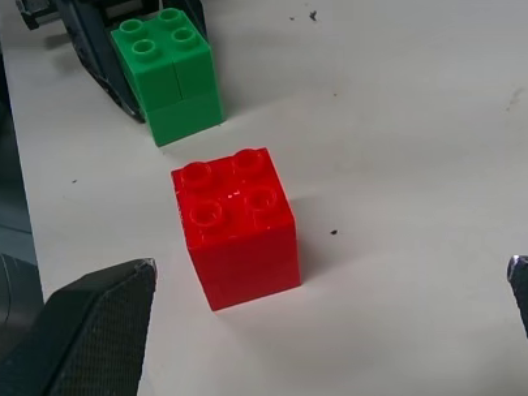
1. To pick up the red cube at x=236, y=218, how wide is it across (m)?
0.030 meters
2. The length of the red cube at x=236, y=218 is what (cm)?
4.5 centimeters
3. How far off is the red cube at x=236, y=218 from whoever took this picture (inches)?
5.6 inches
